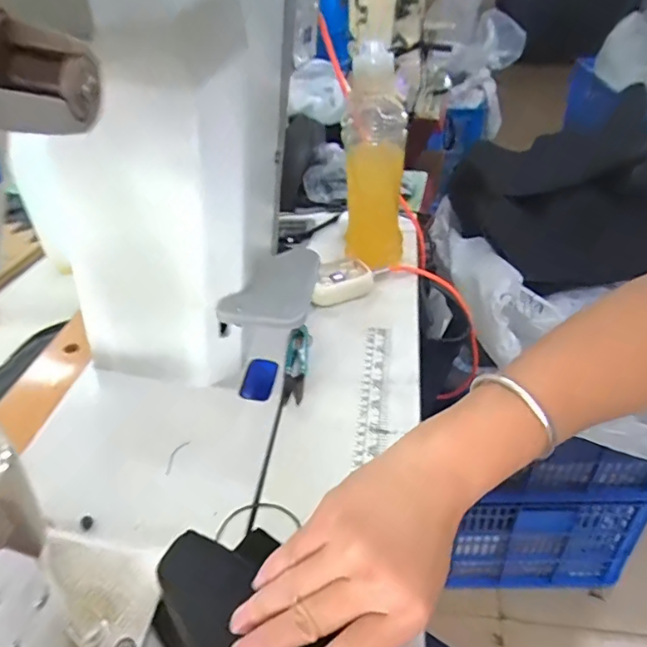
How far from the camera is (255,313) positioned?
406 millimetres

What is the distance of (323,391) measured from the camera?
47.1 cm

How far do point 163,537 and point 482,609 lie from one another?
0.932 meters

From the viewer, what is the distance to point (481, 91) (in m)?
2.247

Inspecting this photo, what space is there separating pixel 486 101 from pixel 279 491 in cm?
221.6

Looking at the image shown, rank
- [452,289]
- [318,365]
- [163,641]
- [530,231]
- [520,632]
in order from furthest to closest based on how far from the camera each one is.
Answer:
[520,632], [530,231], [452,289], [318,365], [163,641]

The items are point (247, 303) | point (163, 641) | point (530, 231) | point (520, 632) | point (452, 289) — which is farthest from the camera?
point (520, 632)

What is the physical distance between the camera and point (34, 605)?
214 mm

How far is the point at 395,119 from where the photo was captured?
540 millimetres

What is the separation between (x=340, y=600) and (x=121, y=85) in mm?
298

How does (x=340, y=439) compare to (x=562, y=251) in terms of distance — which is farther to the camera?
(x=562, y=251)

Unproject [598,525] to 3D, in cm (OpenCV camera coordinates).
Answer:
(51.4, 37.8, 98.4)

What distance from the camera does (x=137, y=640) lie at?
29.5 centimetres

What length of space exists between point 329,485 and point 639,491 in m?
0.761

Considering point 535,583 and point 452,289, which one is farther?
point 535,583

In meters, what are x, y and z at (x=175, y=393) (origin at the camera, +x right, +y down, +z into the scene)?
(-0.126, 0.060, 0.451)

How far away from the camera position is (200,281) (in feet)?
1.329

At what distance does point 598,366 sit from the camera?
1.012ft

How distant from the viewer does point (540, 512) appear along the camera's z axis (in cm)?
97.3

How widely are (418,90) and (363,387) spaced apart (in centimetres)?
115.5

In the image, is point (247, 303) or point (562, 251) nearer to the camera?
point (247, 303)

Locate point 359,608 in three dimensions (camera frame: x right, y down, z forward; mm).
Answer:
(17, 130, 241)

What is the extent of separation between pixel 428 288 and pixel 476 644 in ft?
2.550
